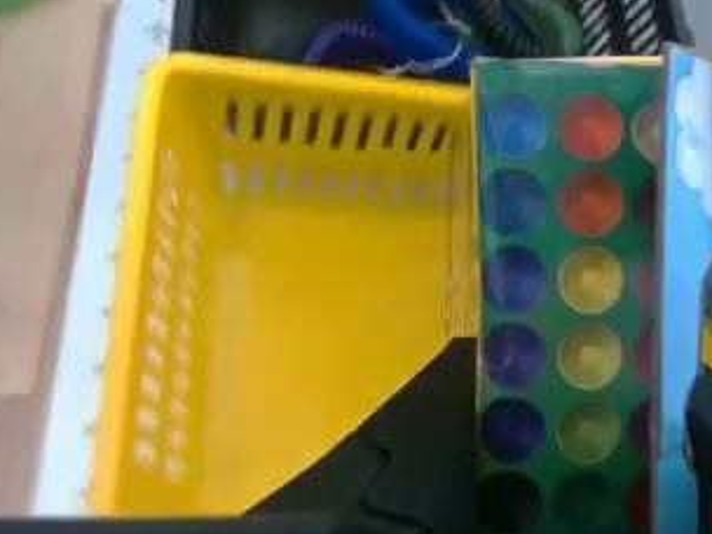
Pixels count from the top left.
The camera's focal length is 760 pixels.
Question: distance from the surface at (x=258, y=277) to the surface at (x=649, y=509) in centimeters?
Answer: 16.3 cm.

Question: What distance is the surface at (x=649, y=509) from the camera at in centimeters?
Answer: 8.0 cm.

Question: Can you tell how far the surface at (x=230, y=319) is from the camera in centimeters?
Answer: 22.5 cm.

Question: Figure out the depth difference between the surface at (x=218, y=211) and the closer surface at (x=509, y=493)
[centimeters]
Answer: 14.6 cm.

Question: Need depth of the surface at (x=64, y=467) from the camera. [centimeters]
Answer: 20.7 cm.

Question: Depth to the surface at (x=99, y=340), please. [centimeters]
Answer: 22.0 cm.

